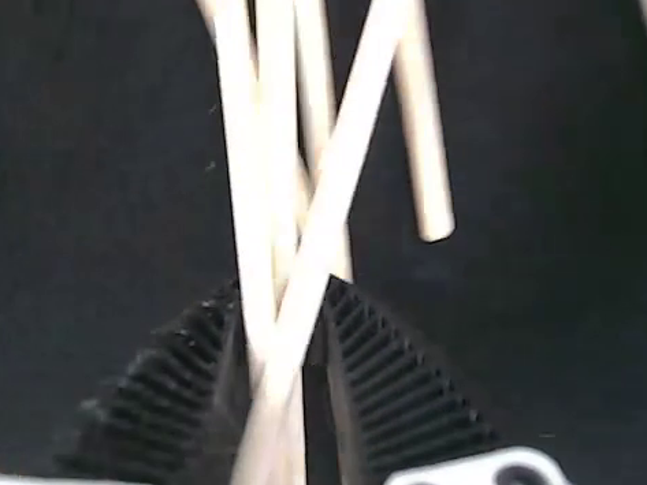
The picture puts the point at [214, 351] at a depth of 11 cm.
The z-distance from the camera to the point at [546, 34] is 13 cm.
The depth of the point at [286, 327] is 12 cm.
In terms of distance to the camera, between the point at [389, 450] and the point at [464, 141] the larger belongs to the point at [464, 141].
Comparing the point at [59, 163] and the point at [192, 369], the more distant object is the point at [59, 163].
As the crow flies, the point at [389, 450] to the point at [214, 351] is 4 cm.
